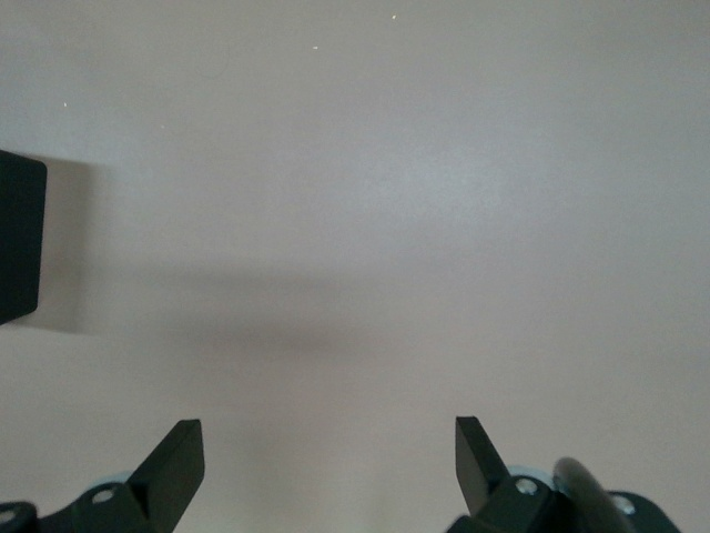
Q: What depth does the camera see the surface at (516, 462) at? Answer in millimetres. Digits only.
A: 649
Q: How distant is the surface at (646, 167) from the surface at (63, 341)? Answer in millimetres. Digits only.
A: 884
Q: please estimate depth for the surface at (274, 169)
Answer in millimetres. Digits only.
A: 606
